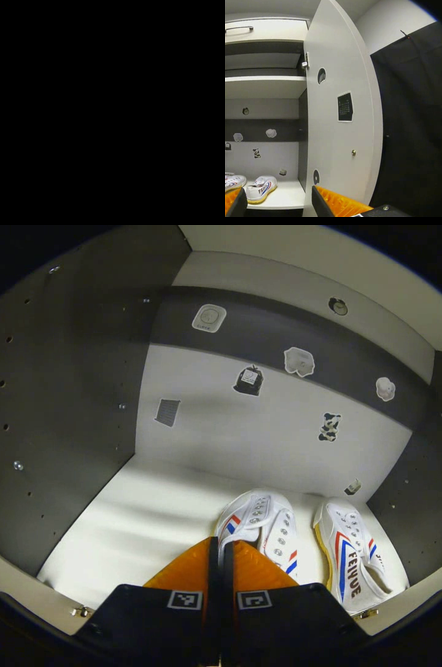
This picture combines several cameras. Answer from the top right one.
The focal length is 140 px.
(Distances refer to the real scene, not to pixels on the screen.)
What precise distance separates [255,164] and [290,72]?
1.853 feet

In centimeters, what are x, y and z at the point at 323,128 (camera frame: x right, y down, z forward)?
(-1.9, 4.4, 26.8)

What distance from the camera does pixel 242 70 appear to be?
0.561m

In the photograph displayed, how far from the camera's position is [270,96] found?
0.570 metres

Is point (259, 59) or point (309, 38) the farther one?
point (259, 59)

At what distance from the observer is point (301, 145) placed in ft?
1.891

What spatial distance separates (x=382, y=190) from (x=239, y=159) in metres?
1.028

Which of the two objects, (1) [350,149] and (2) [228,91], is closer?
(1) [350,149]

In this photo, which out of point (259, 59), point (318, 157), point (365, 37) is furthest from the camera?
point (365, 37)

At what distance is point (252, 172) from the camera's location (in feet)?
1.679

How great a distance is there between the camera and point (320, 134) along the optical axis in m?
0.283

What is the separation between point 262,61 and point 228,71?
0.206 metres

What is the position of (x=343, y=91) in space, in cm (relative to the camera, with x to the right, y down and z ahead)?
(1.6, -2.8, 20.1)

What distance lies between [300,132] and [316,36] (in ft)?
1.466

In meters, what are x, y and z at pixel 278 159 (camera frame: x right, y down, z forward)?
(-0.257, 0.287, 0.582)

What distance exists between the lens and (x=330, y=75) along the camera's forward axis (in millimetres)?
242

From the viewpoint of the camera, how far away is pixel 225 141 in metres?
0.480

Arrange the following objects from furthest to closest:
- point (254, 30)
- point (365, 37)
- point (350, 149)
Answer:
point (365, 37), point (254, 30), point (350, 149)

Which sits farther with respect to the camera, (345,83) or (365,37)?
(365,37)

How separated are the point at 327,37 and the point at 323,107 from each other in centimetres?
16.4

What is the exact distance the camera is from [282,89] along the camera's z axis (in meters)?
0.494

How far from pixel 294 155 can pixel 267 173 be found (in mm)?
178

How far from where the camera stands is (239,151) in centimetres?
50.3
